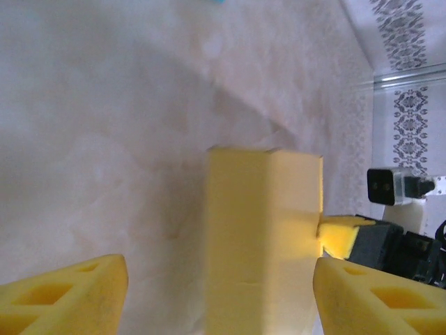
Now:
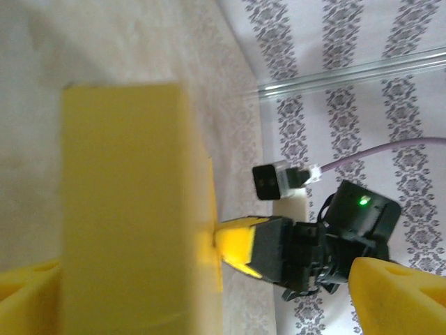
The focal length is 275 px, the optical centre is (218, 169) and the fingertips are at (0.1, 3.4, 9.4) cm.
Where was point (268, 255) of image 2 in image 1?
[368, 256]
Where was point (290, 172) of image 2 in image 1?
[410, 180]
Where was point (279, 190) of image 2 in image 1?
[394, 196]
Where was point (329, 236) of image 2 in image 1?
[444, 252]
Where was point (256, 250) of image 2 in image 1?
[356, 249]
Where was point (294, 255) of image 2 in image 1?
[397, 262]
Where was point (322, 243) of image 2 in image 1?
[433, 258]
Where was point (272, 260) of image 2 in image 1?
[372, 261]
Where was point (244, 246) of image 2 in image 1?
[344, 242]
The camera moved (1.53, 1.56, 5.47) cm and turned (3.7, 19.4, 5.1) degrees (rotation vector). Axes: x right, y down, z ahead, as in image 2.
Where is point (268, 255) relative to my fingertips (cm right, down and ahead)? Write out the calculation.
In image 1: (368, 256)
Lens distortion: small
Without the rotation = (368, 256) rotated by (-3.7, -19.4, -5.1) degrees = (271, 256)
Shift in x = 271 - 268 = 3 px, too small to triangulate
Depth: about 25.4 cm
Right of the camera = (x - centre x) * depth / focal length = (268 - 218) * 25.4 / 275 = 4.6 cm
Down from the camera = (y - centre y) * depth / focal length = (255 - 169) * 25.4 / 275 = 7.9 cm
From the fingertips = (right, down, depth) - fingertips = (4.6, 7.9, 25.4) - (0.1, 3.4, 9.4) = (4.5, 4.5, 16.0) cm
Between the fingers? no
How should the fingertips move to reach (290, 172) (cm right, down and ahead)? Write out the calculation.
In image 1: (410, 180)
Lens distortion: small
Without the rotation = (410, 180) rotated by (-3.7, -19.4, -5.1) degrees = (296, 184)
Shift in y = 184 - 172 = 12 px
Pixels from centre = 184 - 169 = 15 px
Depth = (focal length * move down - pixels from centre * move ahead) / shift = (275 * 1.56 - 15 * 5.47) / 12 = (429 - 82.05) / 12 = 346.95 / 12 = 28.9 cm
Right of the camera = (x - centre x) * depth / focal length = (290 - 218) * 28.9 / 275 = 7.6 cm
Down from the camera = (y - centre y) * depth / focal length = (172 - 169) * 28.9 / 275 = 0.3 cm
From the fingertips = (right, down, depth) - fingertips = (7.6, 0.3, 28.9) - (0.1, 3.4, 9.4) = (7.5, -3.1, 19.5) cm
Between the fingers? no
